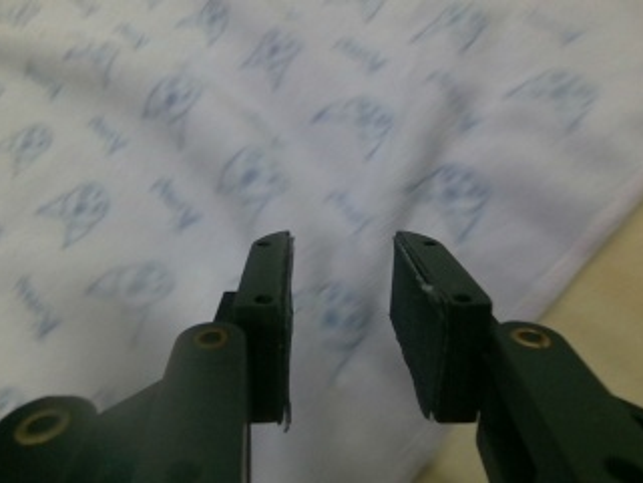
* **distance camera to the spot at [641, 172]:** 0.144 m.
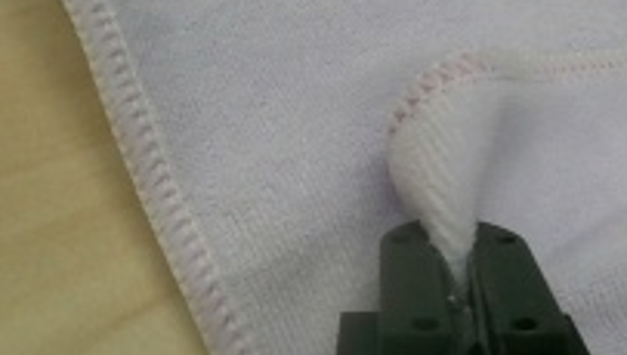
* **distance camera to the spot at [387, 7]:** 0.150 m.
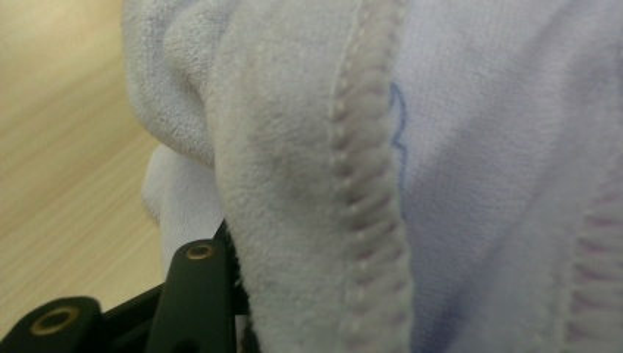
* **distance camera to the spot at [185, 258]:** 0.079 m.
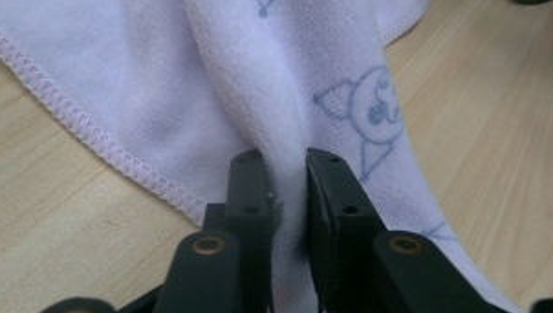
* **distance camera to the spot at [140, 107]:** 0.098 m.
